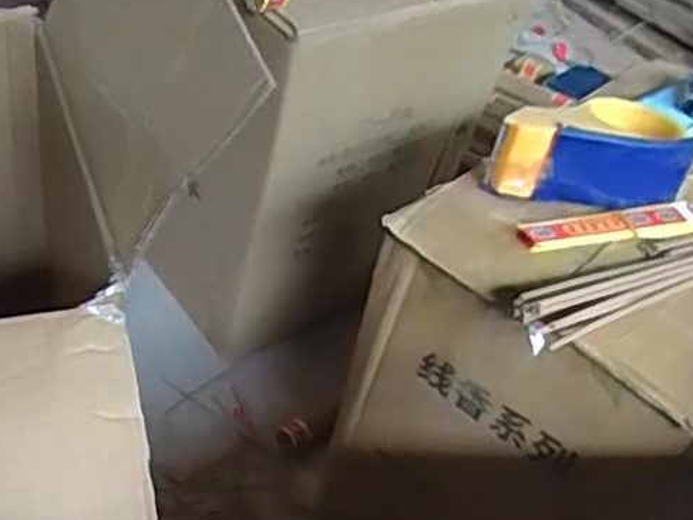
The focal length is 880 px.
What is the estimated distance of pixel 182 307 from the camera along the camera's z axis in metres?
1.037

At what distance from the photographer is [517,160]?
683 millimetres

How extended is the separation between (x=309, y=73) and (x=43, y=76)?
24.2cm

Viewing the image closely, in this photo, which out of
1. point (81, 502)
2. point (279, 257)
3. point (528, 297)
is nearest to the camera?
point (81, 502)

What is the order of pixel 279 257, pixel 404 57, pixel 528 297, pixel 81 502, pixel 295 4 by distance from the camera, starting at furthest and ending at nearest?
pixel 279 257
pixel 404 57
pixel 295 4
pixel 528 297
pixel 81 502

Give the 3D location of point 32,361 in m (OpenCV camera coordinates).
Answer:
(-0.182, 0.058, 0.488)

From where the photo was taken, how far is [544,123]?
2.265ft

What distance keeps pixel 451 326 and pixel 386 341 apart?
7.1cm

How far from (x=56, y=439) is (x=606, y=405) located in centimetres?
37.3

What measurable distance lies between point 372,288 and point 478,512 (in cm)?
25.6

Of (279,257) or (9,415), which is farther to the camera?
(279,257)

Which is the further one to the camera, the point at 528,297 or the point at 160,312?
the point at 160,312

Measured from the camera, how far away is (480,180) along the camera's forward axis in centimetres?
71.6

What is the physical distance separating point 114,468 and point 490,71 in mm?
660

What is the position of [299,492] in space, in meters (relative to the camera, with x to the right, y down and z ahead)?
(-0.051, 0.252, 0.939)

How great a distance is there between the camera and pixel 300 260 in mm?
996

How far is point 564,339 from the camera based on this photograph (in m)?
0.596

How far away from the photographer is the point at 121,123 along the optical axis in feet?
1.964

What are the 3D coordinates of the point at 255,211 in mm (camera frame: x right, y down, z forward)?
(-99, -51, 944)

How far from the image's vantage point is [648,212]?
710mm

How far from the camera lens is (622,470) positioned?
76.4 cm

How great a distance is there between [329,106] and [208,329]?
0.337 metres

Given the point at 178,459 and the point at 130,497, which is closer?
the point at 130,497
